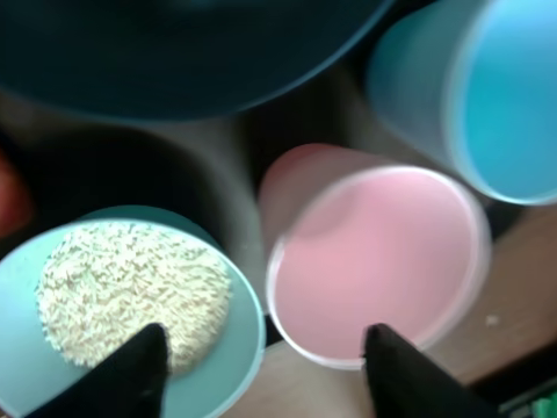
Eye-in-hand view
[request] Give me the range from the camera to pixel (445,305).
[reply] Around 14.6 cm.
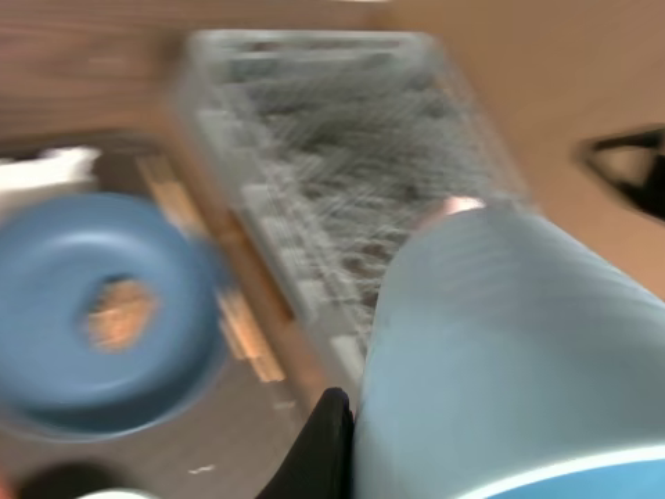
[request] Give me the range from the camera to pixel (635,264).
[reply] Around 81.8 cm.
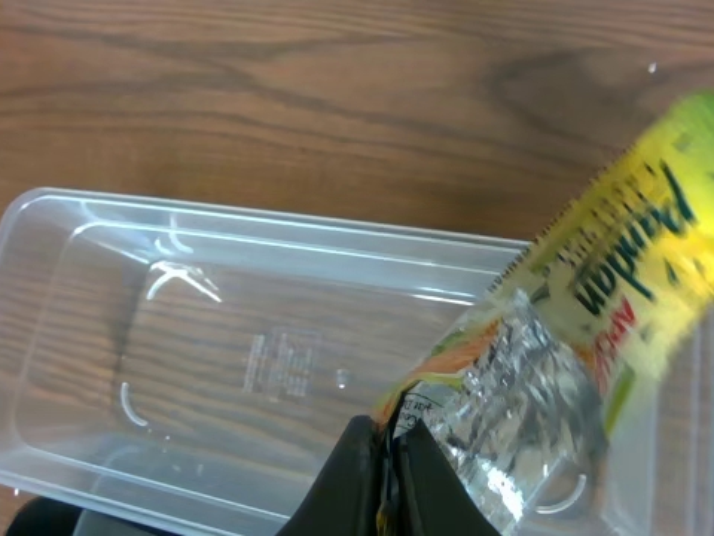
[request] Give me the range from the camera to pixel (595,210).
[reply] Around 12.7 cm.
